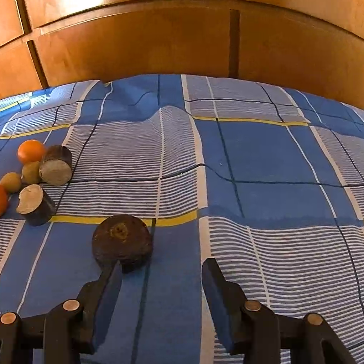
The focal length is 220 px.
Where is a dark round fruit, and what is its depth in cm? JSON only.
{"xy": [121, 243], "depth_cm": 13.8}
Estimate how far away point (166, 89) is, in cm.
30.2
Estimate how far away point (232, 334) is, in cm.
6.4
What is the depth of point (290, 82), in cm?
33.5
